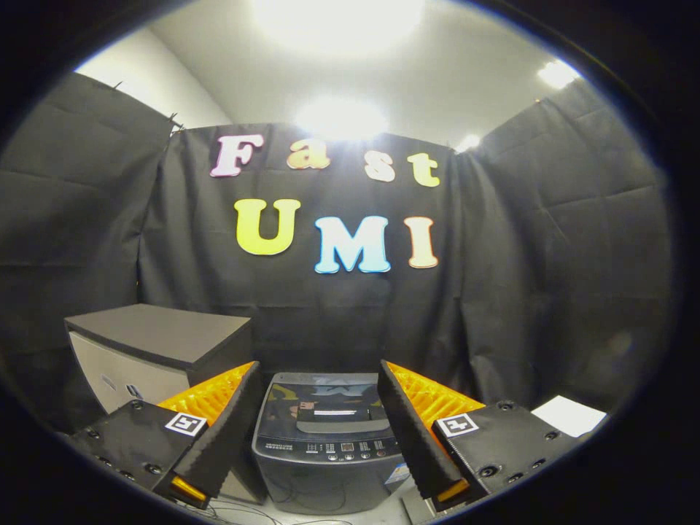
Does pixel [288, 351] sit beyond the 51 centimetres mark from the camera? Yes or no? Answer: Yes
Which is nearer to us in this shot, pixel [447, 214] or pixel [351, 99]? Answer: Pixel [447, 214]
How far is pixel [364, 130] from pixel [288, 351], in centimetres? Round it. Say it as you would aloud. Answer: One hundred centimetres
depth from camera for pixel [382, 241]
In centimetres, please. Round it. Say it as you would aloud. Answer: Seventy-seven centimetres
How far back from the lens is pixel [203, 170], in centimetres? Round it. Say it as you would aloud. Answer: Sixty-six centimetres
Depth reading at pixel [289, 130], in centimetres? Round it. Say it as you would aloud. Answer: Seventy-five centimetres
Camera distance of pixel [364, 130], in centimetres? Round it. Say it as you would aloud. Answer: Eighty-two centimetres
